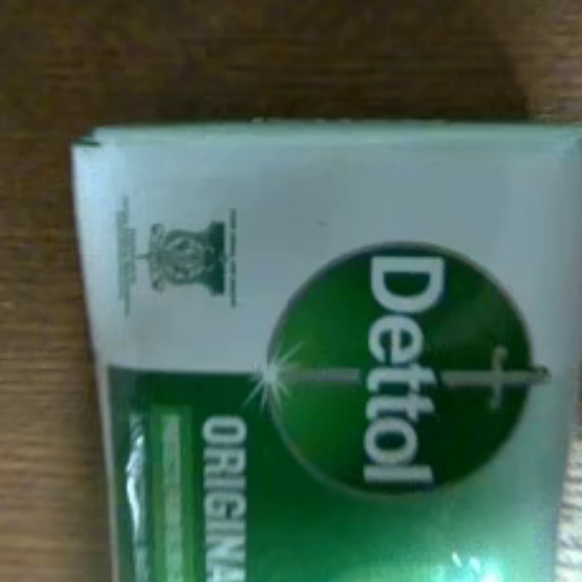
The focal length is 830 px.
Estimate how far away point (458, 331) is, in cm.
8.7
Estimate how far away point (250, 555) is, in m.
0.09
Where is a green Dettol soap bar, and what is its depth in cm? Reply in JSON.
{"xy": [341, 263], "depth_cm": 8.6}
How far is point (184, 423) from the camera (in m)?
0.09
